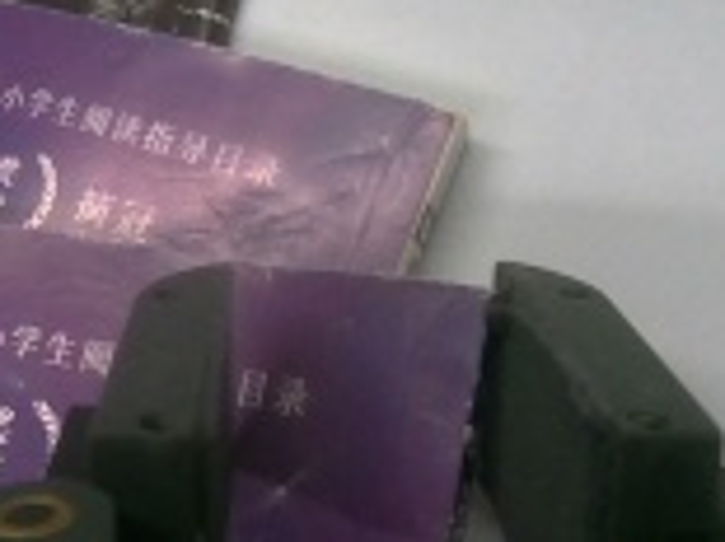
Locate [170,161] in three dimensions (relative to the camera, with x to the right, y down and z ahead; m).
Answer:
(-0.025, -0.014, 0.130)

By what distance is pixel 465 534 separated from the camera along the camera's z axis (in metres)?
0.096

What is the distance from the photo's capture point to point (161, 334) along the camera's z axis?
3.37 inches

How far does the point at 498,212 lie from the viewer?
0.125 m

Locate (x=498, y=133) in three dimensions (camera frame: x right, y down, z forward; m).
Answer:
(0.016, -0.017, 0.128)

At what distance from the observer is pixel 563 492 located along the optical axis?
79 millimetres

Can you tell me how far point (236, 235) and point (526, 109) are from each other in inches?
1.53

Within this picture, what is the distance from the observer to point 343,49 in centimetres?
13.9

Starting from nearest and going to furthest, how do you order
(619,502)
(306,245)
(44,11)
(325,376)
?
(619,502)
(325,376)
(306,245)
(44,11)

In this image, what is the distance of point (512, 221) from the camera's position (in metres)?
0.124

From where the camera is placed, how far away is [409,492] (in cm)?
9.3

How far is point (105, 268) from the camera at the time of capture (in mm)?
115

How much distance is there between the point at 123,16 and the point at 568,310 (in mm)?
90

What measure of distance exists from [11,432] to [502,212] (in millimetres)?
62

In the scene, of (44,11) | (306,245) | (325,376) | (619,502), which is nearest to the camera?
(619,502)

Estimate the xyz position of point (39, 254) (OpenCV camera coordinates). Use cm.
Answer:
(-4.2, -0.2, 12.9)

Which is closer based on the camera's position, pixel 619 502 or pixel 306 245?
pixel 619 502

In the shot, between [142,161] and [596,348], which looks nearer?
[596,348]

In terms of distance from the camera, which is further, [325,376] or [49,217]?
[49,217]

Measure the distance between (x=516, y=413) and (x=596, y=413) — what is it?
1.5 cm

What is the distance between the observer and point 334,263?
109 mm

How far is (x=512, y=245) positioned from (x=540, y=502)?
0.149ft
